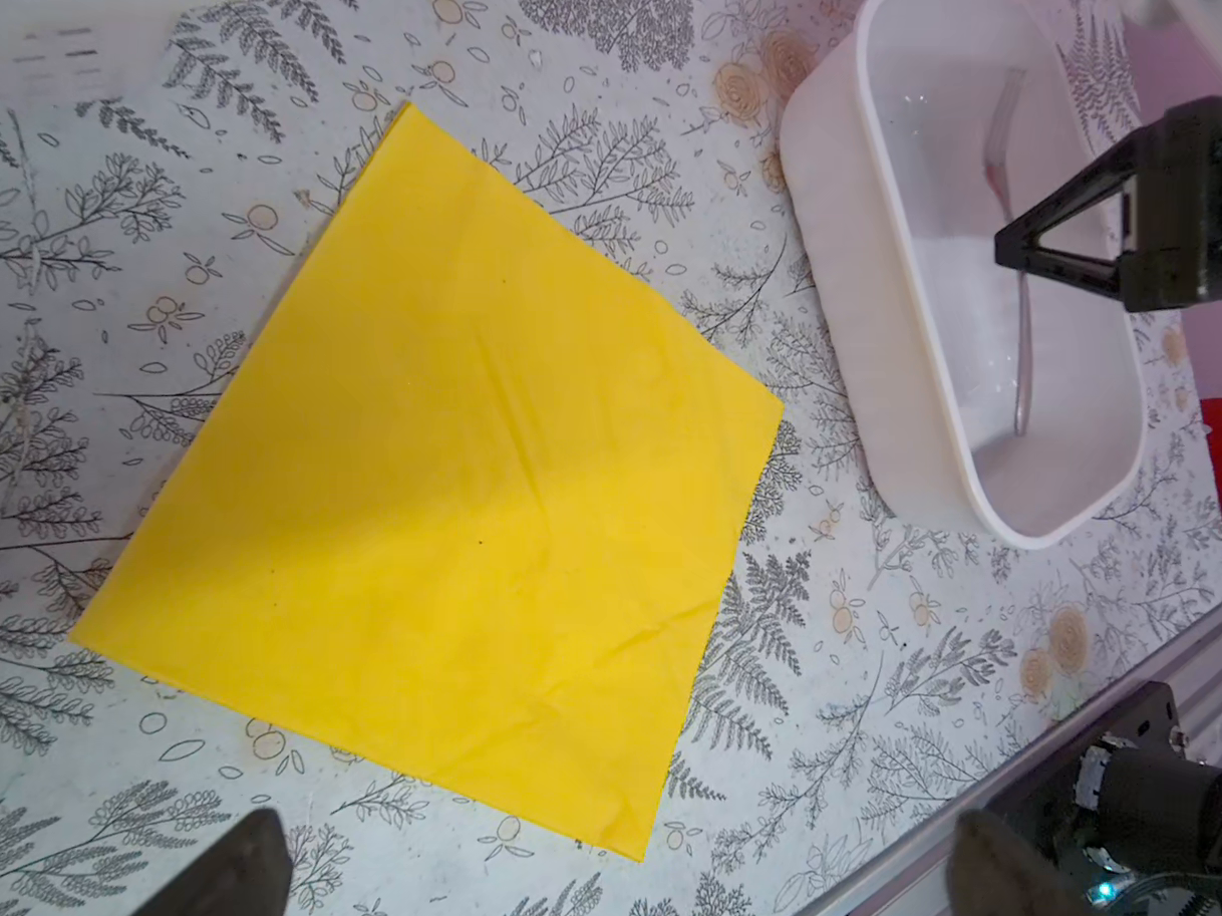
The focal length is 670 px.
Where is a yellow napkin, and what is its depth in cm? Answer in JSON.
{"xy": [425, 563], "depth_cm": 23.6}
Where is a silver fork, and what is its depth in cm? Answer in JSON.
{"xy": [1014, 73], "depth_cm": 36.0}
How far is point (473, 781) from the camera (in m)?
0.24
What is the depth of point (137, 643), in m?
0.19
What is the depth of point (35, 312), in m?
0.19
